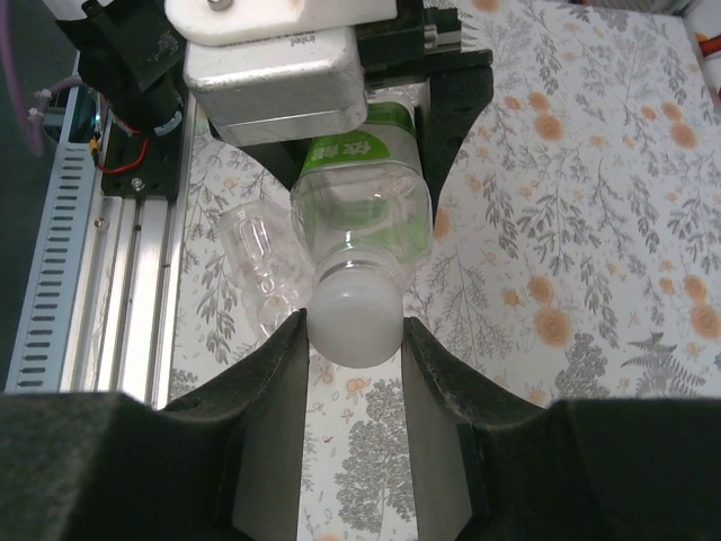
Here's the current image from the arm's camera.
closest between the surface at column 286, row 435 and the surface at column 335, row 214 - the surface at column 286, row 435
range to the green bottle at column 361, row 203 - 6.9 in
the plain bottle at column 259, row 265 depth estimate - 17.2 in
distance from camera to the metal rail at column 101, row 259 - 16.3 in
